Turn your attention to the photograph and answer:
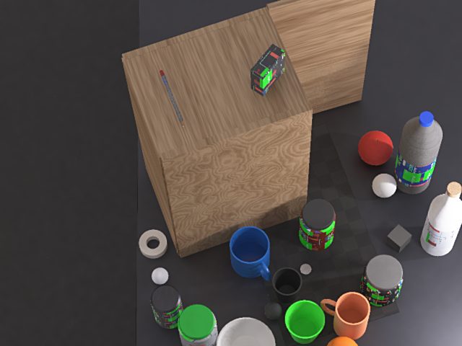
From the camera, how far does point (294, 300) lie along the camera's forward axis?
2.793 m

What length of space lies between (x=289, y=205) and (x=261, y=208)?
0.254 ft

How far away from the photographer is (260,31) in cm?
247.5

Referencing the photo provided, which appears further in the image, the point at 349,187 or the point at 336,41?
the point at 349,187

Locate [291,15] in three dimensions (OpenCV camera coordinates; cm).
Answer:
(12.7, -32.8, 254.5)

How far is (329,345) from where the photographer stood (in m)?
2.692

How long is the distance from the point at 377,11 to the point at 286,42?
55.0cm

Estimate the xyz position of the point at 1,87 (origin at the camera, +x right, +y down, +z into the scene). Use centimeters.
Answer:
(-73.4, -27.4, 392.0)

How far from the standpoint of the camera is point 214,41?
2469mm

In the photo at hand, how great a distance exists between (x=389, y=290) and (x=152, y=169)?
0.585 metres

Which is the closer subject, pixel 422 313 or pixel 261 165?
pixel 261 165

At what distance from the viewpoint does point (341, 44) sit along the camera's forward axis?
2.719m

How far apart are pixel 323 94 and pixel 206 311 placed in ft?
2.020

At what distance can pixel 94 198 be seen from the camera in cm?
374.8

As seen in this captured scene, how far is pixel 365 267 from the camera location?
2719mm

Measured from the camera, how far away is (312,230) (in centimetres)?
273.7

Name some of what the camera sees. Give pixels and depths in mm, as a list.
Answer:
- ball (384, 185): 2850 mm
- mug (250, 252): 2841 mm

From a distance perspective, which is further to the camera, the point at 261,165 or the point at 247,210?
the point at 247,210
